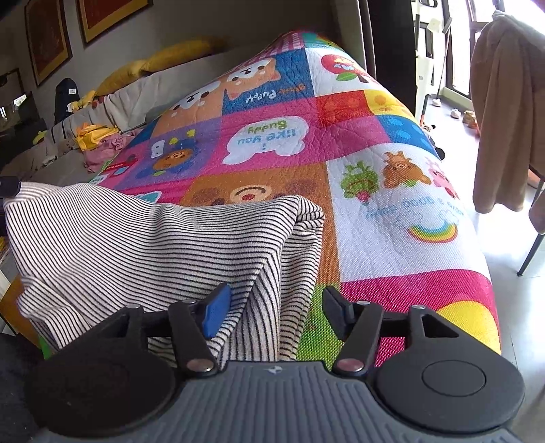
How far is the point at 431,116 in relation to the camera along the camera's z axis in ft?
6.75

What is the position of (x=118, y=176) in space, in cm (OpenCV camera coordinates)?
(-33.5, -11.7, 46.3)

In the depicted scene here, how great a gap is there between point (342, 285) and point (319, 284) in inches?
0.70

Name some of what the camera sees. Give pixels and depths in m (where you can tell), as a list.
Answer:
- striped garment (136, 239)
- play mat (392, 211): 0.234 m

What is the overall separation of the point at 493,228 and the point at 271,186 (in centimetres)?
128.3

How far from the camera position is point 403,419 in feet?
0.12

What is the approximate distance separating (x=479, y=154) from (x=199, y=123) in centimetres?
94.3

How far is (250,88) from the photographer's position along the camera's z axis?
49.0 centimetres

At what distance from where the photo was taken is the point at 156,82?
113.7 centimetres

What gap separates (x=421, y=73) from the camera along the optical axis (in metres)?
1.04

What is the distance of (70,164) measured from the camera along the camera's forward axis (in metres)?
1.08

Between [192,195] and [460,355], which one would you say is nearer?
[460,355]

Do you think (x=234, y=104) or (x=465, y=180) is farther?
(x=465, y=180)

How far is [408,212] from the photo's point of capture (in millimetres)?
225

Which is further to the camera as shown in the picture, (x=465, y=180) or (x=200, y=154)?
(x=465, y=180)

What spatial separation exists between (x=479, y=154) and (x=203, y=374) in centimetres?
104.9

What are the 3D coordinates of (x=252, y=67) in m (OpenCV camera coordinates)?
(-0.056, -0.393, 0.521)

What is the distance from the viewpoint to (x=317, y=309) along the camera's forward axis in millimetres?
173
